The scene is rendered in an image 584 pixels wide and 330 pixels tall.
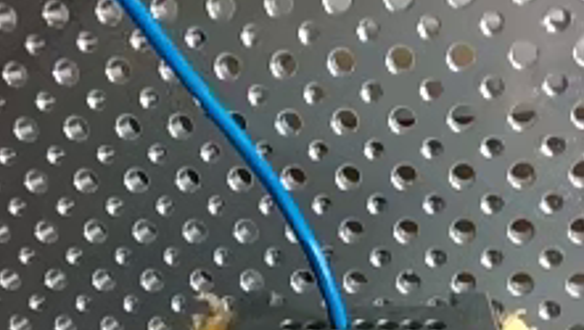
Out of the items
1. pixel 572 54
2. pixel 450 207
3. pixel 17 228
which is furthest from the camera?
pixel 17 228

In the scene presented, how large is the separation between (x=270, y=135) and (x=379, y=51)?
0.159ft

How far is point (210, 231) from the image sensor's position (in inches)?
11.78

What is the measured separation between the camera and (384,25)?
265 mm

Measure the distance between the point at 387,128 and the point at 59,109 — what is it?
0.120m

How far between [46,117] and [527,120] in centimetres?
17.3

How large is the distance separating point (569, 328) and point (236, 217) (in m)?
0.128

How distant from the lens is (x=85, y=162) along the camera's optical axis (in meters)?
0.304

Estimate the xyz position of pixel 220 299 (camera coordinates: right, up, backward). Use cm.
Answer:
(-2.8, -5.2, -30.5)

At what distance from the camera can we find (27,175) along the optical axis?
311 millimetres

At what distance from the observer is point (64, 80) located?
30.0 centimetres

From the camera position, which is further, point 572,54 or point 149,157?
point 149,157

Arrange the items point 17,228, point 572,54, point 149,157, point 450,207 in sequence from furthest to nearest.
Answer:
1. point 17,228
2. point 149,157
3. point 450,207
4. point 572,54

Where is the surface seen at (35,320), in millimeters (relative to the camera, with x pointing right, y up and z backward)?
(-104, -64, -328)

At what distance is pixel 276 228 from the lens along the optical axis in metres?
0.292

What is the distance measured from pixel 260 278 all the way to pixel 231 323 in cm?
17.1

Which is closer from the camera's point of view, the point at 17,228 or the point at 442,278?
the point at 442,278

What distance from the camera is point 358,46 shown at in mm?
269

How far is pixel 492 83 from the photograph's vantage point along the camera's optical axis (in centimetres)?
26.4

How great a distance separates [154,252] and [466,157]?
0.124 metres

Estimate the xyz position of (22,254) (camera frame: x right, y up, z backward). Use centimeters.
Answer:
(-10.6, -3.6, -32.2)

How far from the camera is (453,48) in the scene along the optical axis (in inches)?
10.34

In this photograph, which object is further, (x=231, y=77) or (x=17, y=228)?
(x=17, y=228)
